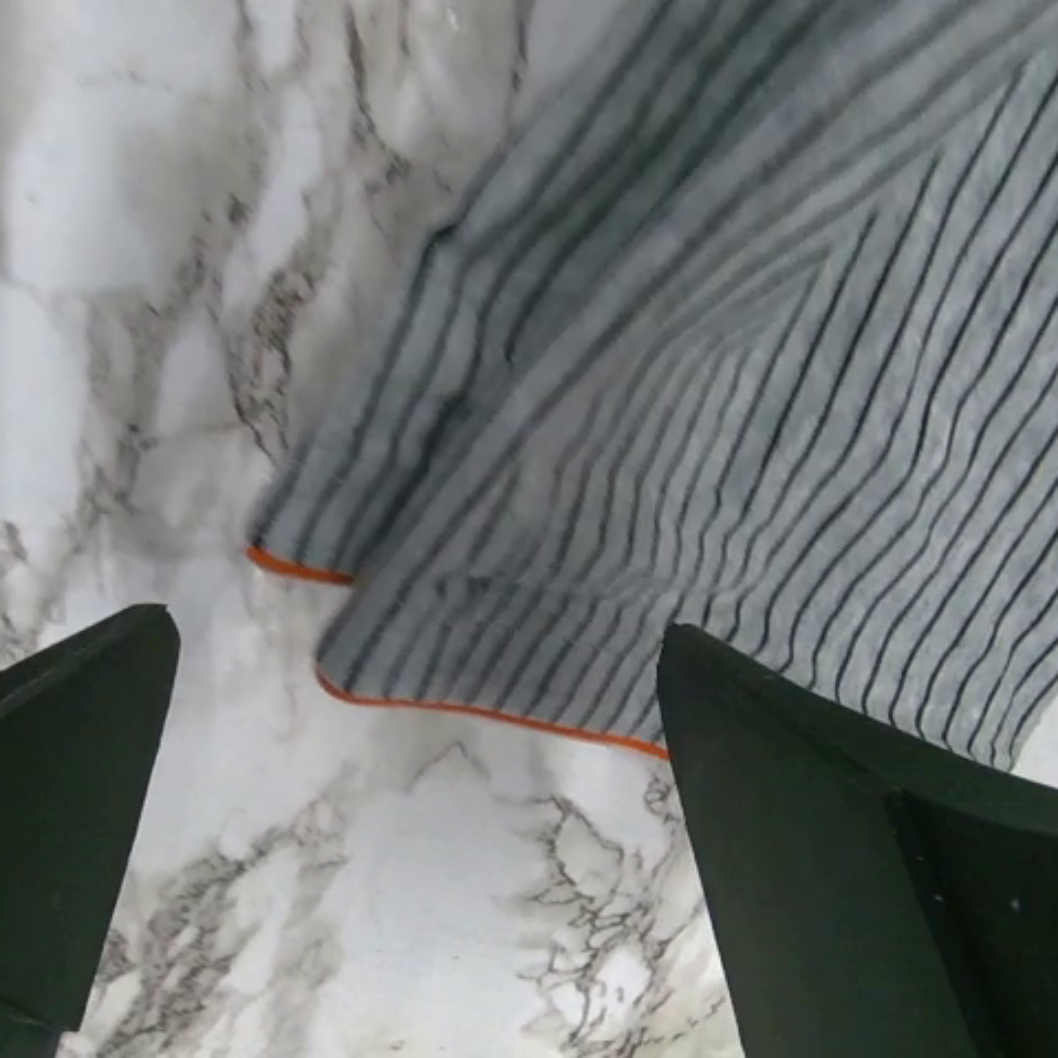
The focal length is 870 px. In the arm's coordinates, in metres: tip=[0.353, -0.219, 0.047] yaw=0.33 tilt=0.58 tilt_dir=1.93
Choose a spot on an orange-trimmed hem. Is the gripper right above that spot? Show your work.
Orange-trimmed hem: at (344, 695)
Where the gripper would land: (407, 588)
Error right in the picture ≈ -0.014 m
Error up in the picture ≈ -0.026 m
Picture right, in the arm's axes = (cos(yaw), sin(yaw)) = (cos(0.33), sin(0.33)) = (0.946, 0.324)
Picture up, in the arm's axes = (-sin(yaw), cos(yaw)) = (-0.324, 0.946)
Move = error right × picture right + error up × picture up = -0.014 × (0.946, 0.324) + (-0.026) × (-0.324, 0.946) = (-0.005, -0.029) m
Goal = tip + move = (0.353, -0.219) + (-0.005, -0.029) = (0.348, -0.248) m
Distance to move = √((-0.005)² + (-0.029)²) = 0.029 m
Lined up (within 0.02 m)? 0.029 ≥ 0.02, so no
